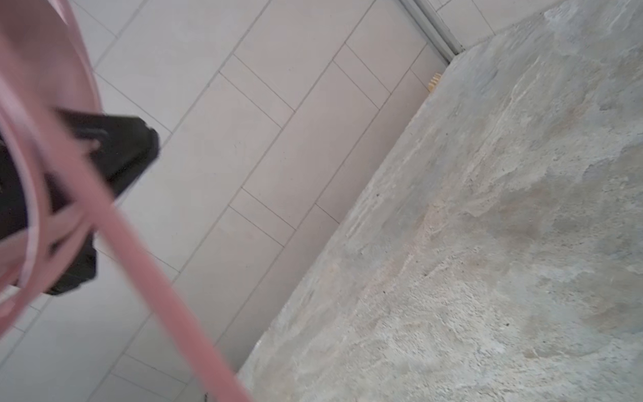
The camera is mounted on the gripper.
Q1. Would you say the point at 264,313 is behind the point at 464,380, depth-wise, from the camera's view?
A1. Yes

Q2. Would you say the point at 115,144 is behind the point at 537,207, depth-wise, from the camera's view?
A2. No

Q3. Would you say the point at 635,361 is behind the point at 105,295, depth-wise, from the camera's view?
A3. No

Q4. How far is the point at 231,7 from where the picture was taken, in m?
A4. 0.619

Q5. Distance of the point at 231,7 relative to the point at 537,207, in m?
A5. 0.559

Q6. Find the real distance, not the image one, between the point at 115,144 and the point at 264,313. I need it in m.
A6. 0.533

